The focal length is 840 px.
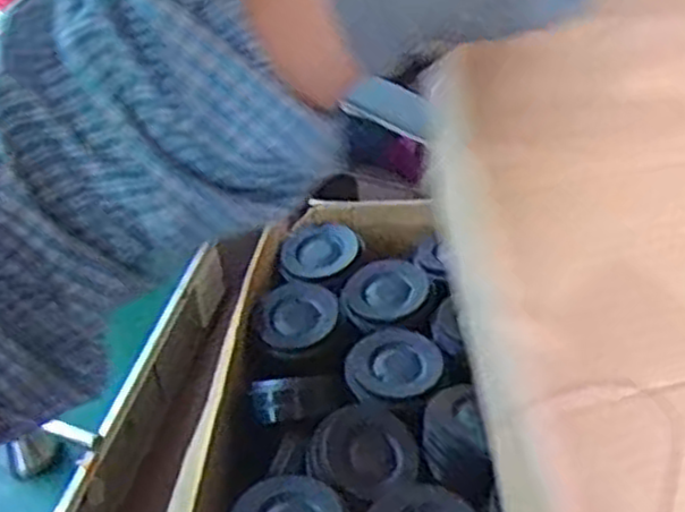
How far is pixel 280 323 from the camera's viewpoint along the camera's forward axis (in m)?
1.067

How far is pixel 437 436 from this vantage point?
0.950 metres

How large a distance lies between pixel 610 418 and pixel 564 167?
0.563 ft

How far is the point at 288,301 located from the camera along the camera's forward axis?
1.097 m

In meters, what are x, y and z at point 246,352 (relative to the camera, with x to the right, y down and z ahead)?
(-0.117, 0.119, 1.027)

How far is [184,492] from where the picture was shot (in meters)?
0.860

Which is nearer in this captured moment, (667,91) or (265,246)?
(667,91)

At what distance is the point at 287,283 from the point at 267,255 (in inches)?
2.70

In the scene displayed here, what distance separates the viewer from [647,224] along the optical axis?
55.7 cm

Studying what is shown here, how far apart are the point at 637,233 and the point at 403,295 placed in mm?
556

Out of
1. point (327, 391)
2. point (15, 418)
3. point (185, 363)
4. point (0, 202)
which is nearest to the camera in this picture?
point (0, 202)

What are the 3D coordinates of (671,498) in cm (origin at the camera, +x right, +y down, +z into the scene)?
(16.1, 11.9, 41.7)

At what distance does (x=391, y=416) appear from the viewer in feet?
3.111

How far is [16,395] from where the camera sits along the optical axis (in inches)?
11.78

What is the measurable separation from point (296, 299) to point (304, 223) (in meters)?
0.160

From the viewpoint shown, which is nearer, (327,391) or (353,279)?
(327,391)

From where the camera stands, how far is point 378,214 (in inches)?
48.81

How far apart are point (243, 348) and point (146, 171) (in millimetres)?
770

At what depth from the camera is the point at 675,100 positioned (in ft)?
1.698

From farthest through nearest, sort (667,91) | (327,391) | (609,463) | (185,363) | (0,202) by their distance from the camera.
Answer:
(185,363) → (327,391) → (667,91) → (609,463) → (0,202)

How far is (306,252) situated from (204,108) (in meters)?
0.920

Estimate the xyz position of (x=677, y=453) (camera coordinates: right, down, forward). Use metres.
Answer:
(0.168, 0.099, 0.427)
